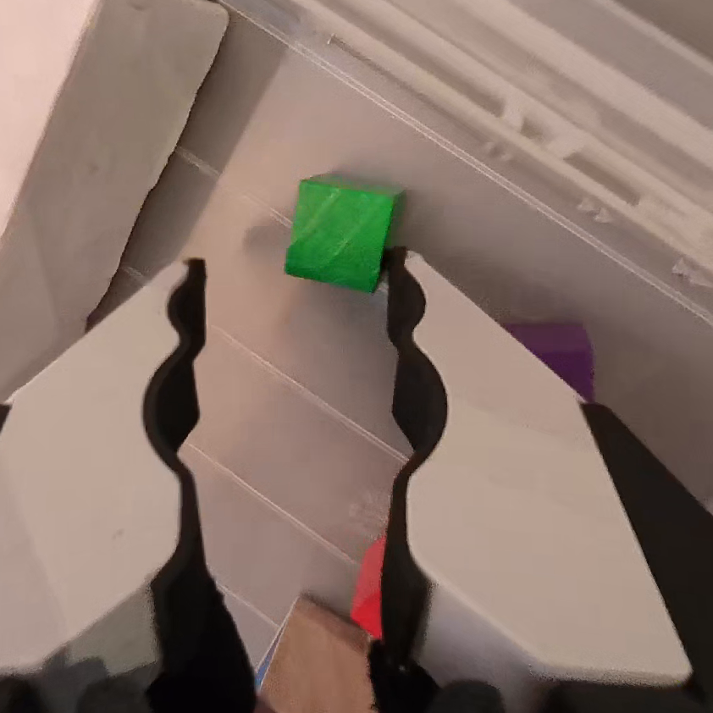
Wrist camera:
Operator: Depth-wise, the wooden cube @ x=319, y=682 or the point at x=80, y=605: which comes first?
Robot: The point at x=80, y=605.
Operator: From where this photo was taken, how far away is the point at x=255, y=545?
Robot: 194 mm.
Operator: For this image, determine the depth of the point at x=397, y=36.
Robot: 93 mm.
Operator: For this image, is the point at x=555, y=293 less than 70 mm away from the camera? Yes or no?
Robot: No.
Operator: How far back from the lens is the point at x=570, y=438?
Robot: 91 mm.
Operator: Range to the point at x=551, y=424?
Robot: 93 mm.
